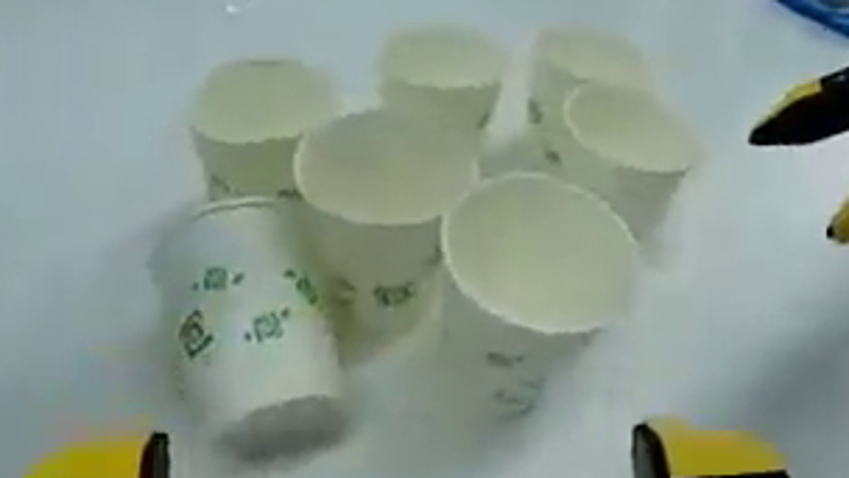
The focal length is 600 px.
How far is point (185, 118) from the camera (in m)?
0.393
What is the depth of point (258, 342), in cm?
19.7
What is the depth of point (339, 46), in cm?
48.8
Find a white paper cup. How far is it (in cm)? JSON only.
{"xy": [252, 113], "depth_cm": 27.0}
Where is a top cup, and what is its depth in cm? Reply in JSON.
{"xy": [439, 71], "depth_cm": 30.8}
